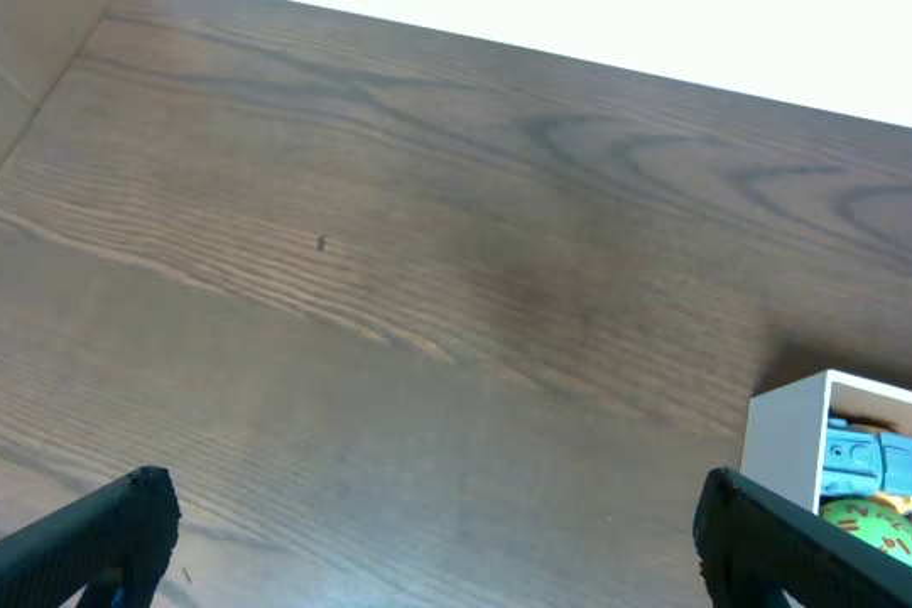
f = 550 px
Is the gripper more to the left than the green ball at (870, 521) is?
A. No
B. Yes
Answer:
B.
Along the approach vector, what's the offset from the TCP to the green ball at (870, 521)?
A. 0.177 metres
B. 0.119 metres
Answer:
A.
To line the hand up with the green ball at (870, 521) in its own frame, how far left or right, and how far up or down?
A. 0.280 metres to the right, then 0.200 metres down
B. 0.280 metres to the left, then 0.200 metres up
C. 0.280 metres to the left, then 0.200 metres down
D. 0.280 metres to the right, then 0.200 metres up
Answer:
A.
